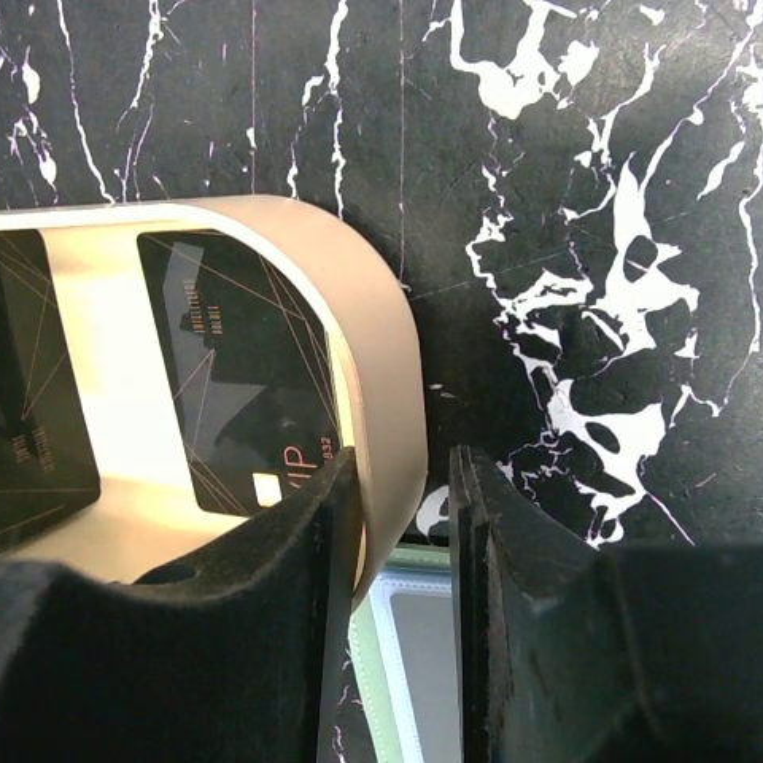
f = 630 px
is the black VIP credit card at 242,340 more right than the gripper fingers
no
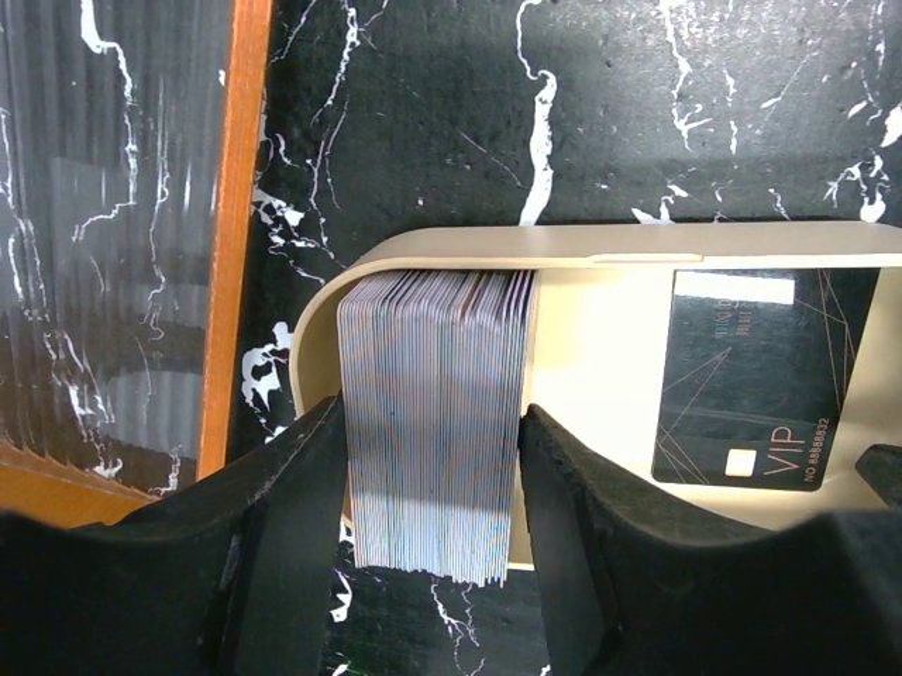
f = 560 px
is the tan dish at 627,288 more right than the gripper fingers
yes
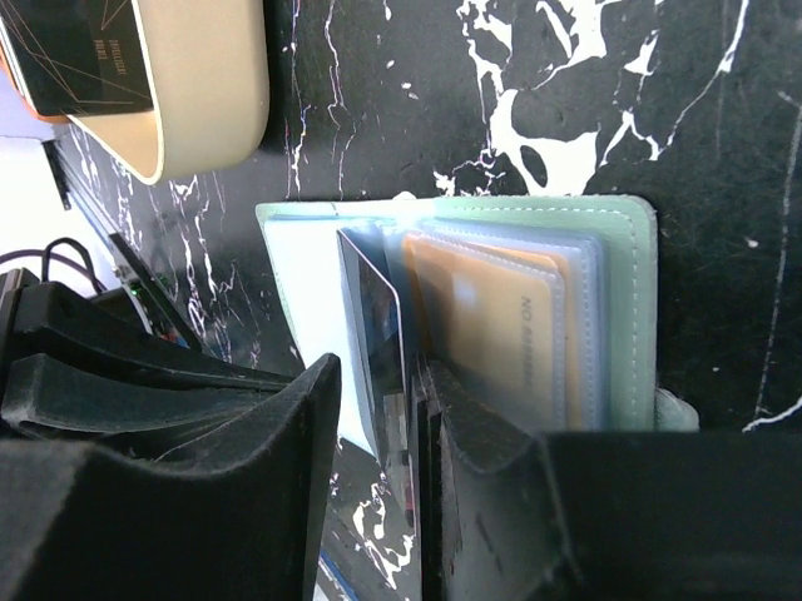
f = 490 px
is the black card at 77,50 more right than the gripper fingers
no
